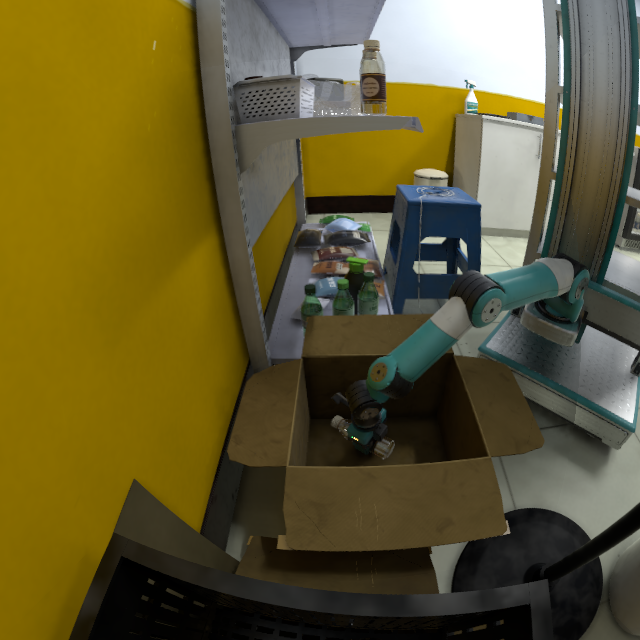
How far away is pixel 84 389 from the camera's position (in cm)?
28.4

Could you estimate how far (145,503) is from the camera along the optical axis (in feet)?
1.163

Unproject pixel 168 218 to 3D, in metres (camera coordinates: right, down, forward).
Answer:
(-0.239, -0.160, 0.471)

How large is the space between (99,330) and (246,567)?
1.442ft

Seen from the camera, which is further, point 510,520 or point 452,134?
point 452,134

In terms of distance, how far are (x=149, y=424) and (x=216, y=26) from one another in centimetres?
71.1

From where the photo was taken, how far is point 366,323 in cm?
86.4

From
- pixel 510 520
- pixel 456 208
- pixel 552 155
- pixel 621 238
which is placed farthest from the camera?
pixel 621 238

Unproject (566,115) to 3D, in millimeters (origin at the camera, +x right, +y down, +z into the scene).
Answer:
(671, -556, 608)

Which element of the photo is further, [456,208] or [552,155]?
[456,208]

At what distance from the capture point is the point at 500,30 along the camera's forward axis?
61.05 inches

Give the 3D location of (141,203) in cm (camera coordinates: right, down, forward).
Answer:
(-24.4, -15.9, 39.2)

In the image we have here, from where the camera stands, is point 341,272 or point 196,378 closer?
point 196,378

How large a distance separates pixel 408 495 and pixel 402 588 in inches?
6.34

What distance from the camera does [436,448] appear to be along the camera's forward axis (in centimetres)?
79.5

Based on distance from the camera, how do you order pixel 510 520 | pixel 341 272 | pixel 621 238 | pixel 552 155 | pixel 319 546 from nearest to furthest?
pixel 319 546 < pixel 510 520 < pixel 552 155 < pixel 341 272 < pixel 621 238

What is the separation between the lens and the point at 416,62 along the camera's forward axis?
1.812 metres

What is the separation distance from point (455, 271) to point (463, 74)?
5.321ft

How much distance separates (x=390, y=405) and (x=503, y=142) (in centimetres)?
182.5

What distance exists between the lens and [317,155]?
7.468ft

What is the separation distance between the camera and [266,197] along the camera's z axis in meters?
0.981

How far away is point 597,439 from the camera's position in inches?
28.17

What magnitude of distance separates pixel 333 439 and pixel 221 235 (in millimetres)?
587
